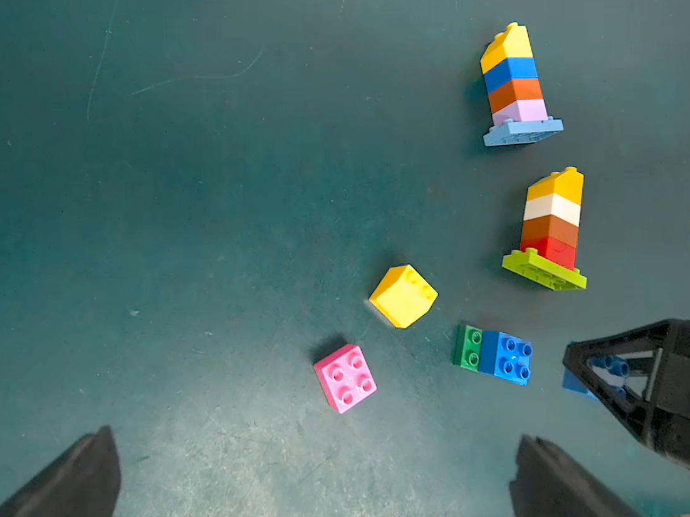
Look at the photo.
Which edge of the image, right or left, is the blue square brick at pixel column 505, row 360 closer to than the gripper is?
right
Imagine a barrier running down the left edge of the frame. Which would be nearer to it sideways, the blue square brick at pixel column 505, row 360 or the pink square lego brick at pixel column 342, row 371?
the pink square lego brick
